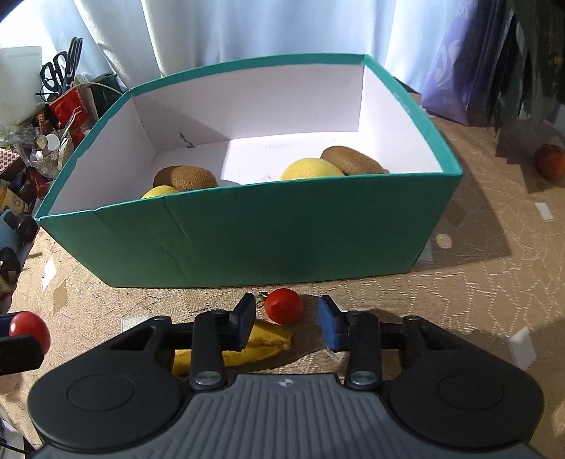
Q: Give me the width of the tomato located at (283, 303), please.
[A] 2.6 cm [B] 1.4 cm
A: [A] 2.6 cm
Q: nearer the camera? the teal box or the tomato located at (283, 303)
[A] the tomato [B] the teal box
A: [A] the tomato
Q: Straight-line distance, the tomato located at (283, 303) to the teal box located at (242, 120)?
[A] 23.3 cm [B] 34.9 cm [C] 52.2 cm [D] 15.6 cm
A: [A] 23.3 cm
